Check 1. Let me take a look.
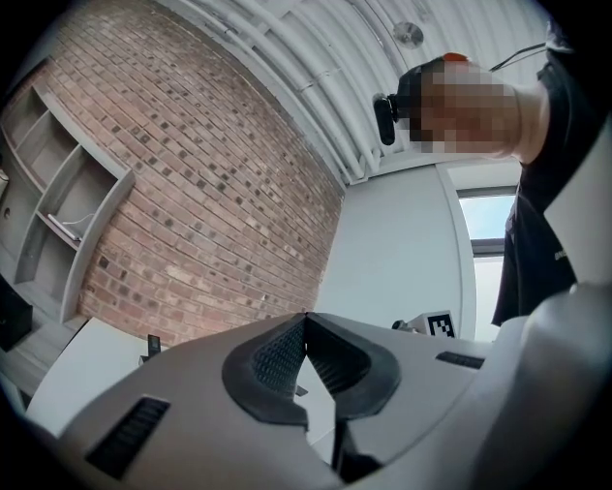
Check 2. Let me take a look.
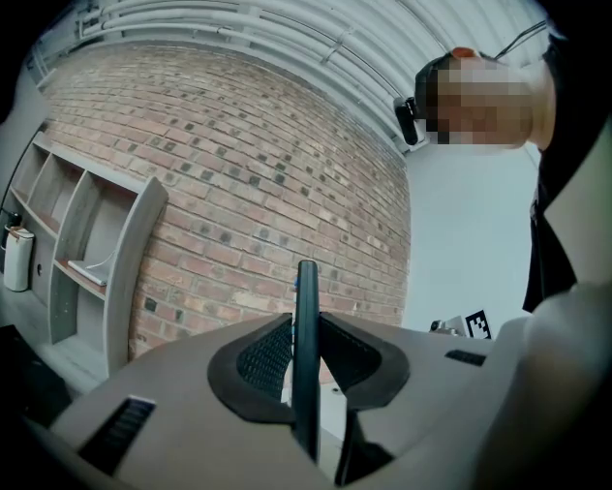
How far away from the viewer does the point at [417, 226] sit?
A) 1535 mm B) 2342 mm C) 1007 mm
C) 1007 mm
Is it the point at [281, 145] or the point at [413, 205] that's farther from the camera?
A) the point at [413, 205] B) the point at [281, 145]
A) the point at [413, 205]
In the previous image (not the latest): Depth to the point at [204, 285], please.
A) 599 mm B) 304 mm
A) 599 mm
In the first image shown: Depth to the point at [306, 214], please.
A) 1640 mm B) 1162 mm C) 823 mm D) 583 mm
B) 1162 mm
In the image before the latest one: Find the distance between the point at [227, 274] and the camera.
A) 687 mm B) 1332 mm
A) 687 mm
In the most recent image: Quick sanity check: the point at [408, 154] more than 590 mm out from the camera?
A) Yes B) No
A) Yes
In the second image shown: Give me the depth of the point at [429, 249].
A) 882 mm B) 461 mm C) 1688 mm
A) 882 mm
